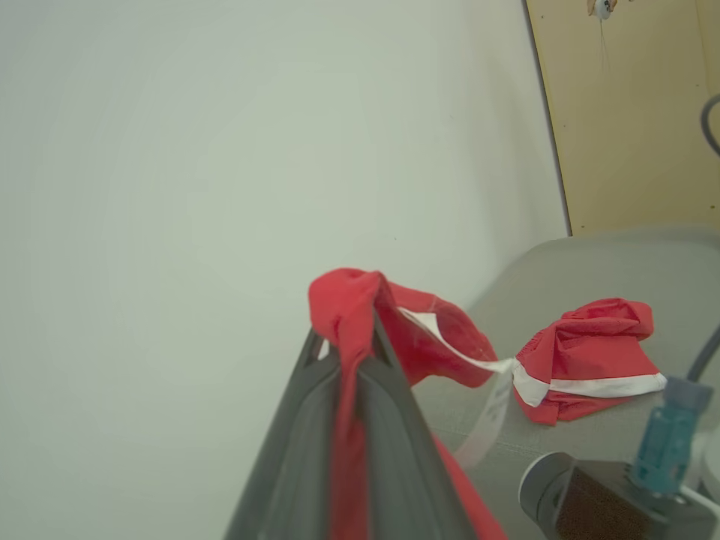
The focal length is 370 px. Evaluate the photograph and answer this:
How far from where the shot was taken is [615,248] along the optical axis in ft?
3.26

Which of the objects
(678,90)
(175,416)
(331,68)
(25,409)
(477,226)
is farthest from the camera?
(678,90)

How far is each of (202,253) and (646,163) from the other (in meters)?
1.60

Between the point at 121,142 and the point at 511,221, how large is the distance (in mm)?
1069

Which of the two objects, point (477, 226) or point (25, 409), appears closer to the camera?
point (25, 409)

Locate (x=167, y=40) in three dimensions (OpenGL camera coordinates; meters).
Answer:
(-0.251, 0.299, -0.456)

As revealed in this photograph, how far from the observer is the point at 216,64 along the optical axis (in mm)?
505

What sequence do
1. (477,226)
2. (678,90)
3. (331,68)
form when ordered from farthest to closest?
(678,90), (477,226), (331,68)

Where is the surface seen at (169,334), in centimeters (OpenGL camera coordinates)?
(-24.4, -8.3, -46.5)

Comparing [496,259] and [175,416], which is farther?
[496,259]

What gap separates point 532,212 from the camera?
1290 millimetres

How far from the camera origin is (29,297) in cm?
36.1

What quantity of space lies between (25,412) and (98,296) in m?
0.13

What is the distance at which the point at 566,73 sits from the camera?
1.35 metres

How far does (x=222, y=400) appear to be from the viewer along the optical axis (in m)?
0.51

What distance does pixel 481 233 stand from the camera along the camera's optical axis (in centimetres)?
103.9

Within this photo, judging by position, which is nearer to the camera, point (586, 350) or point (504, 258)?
point (586, 350)

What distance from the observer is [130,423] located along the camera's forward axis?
43.1cm

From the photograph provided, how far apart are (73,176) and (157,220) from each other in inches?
3.92

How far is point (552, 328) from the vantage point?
480 mm

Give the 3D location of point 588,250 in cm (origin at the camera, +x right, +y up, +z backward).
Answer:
(65.0, 5.4, -105.1)

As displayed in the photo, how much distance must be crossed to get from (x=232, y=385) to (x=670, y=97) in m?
1.64

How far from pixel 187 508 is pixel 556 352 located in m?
0.53
